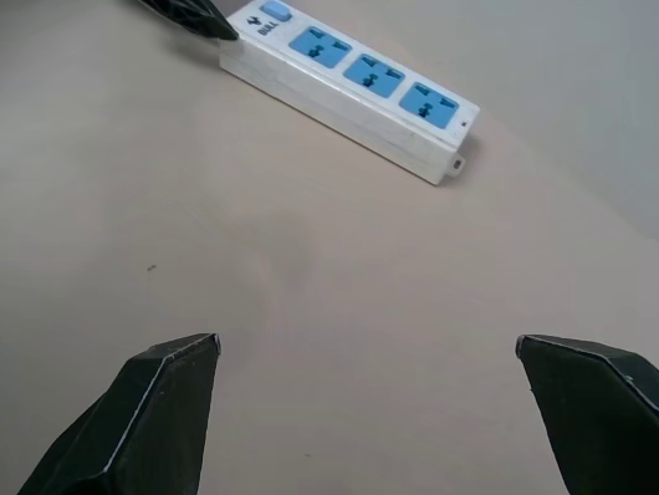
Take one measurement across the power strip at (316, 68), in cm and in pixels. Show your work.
Actual size ≈ 17.1 cm
Opposite edges: (228, 20), (459, 146)
Apparent size = sqrt((459 - 228)^2 + (146 - 20)^2) = 263 px
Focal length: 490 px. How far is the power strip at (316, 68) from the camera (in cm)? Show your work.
Distance from the camera = focal length * actual size / apparent size = 490 * 17.1 / 263 = 31.9 cm
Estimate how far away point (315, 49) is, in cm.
32.3
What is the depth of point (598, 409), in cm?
7.5
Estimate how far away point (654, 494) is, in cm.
6.5
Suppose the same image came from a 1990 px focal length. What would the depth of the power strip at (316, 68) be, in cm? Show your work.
Distance from the camera = focal length * actual size / apparent size = 1990 * 17.1 / 263 = 129.4 cm
